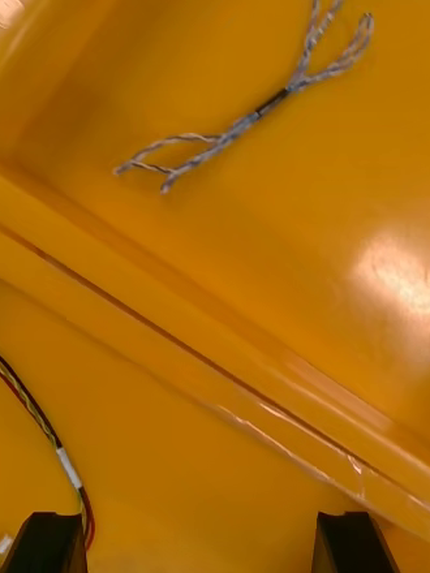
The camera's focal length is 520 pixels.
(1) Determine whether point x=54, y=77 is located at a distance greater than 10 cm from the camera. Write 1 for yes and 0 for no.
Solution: 1
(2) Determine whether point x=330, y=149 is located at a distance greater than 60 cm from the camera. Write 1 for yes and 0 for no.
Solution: 0
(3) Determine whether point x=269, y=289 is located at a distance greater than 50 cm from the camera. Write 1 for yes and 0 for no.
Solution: 0
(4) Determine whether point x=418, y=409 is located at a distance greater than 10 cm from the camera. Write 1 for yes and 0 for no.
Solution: 1
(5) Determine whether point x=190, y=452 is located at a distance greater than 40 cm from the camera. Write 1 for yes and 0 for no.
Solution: 0
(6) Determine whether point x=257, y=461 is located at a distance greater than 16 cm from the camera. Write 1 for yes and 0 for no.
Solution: 1
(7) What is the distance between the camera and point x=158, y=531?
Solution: About 28.8 cm.
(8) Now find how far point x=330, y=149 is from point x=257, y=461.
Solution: About 17.7 cm.
